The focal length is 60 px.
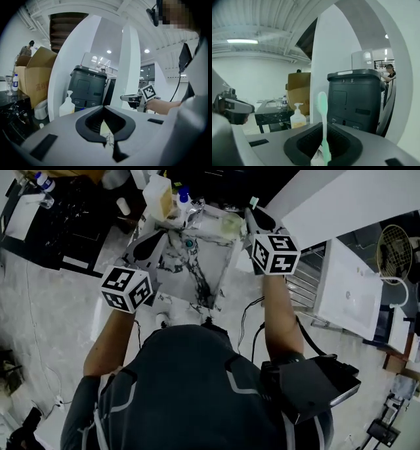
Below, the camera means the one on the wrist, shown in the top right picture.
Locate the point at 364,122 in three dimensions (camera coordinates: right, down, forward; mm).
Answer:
(370, 307, 334)

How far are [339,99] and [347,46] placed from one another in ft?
5.058

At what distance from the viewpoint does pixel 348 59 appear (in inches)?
54.65

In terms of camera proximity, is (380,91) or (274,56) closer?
(380,91)

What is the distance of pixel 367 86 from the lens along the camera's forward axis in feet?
1.229

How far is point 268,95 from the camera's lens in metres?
2.672

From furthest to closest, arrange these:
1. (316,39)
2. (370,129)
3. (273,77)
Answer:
(273,77) > (316,39) > (370,129)

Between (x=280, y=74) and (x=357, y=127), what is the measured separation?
11.588 ft

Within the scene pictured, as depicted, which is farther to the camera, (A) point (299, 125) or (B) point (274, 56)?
(B) point (274, 56)

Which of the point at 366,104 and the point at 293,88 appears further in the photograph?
the point at 293,88

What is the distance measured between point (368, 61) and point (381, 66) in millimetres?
5020

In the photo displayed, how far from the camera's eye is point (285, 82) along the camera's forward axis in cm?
315.6

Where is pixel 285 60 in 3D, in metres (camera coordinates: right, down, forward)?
(-1.552, -1.182, 3.073)

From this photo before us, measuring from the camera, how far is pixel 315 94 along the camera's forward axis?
79.7cm

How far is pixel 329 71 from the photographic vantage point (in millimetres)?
957

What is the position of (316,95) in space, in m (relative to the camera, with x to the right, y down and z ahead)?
(-0.002, 0.163, 0.800)

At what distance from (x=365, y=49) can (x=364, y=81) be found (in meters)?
1.449

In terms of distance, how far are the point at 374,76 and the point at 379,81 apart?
3.21 inches

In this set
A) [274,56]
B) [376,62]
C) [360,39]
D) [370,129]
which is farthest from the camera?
[376,62]

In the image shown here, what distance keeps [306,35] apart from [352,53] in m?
1.435

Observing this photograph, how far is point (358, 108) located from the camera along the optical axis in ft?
1.280

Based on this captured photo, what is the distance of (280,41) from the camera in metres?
2.095

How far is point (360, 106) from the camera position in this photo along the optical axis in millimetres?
384
